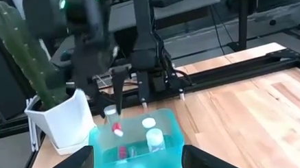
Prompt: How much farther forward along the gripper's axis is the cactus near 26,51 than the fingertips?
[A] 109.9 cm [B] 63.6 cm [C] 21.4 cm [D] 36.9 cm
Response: [D] 36.9 cm

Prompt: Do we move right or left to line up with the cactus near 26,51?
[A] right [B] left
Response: [B] left

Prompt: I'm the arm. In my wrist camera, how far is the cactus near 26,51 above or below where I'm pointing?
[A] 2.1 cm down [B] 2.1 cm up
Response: [B] 2.1 cm up

